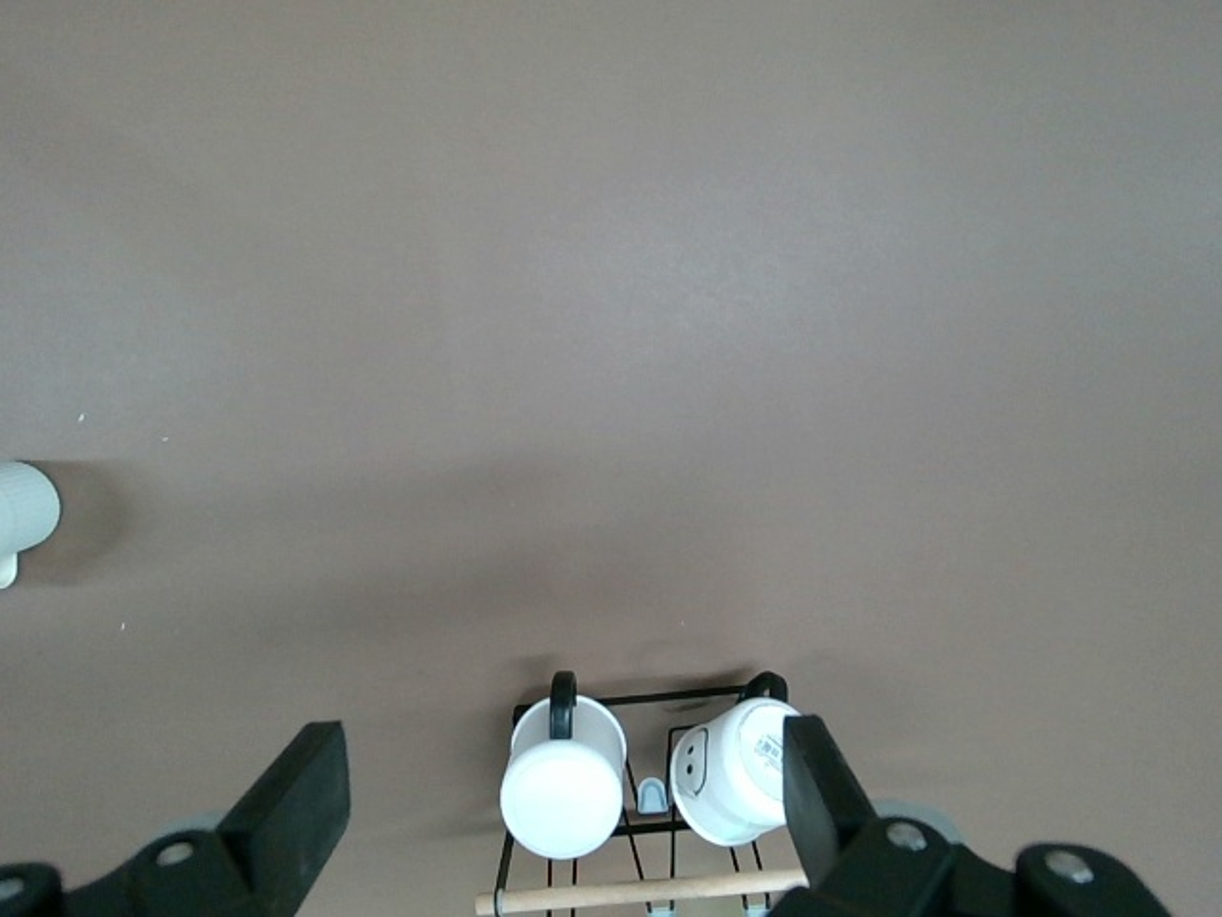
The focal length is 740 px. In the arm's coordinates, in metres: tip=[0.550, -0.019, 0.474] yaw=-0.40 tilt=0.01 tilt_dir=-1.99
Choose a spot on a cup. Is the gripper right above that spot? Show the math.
Cup: pixel (562, 788)
Spot straight below the gripper: (597, 464)
Gap right in the image: about -0.026 m
Gap up in the image: about -0.215 m
Image right, in the arm's axes = (cos(yaw), sin(yaw)) = (cos(-0.40), sin(-0.40)) = (0.921, -0.389)
Image up, in the arm's axes = (-sin(yaw), cos(yaw)) = (0.389, 0.921)
Move = gap right * image right + gap up * image up = -0.026 * (0.921, -0.389) + (-0.215) * (0.389, 0.921) = (-0.108, -0.188) m
Target = tip + move = (0.550, -0.019) + (-0.108, -0.188) = (0.442, -0.207) m
Length of the move = sqrt((-0.108)^2 + (-0.188)^2) = 0.217 m
Lined up (within 0.02 m)? 0.217 >= 0.02, so no
